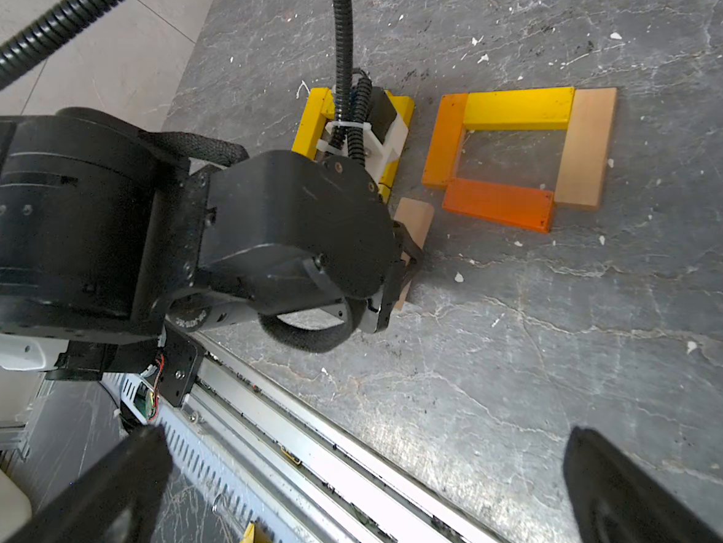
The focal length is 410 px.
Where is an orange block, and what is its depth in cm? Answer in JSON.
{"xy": [510, 205], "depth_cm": 33.4}
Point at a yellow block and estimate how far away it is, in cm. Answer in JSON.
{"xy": [526, 108], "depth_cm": 35.1}
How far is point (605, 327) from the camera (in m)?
0.284
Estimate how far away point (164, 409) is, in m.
0.512
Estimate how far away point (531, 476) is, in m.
0.282
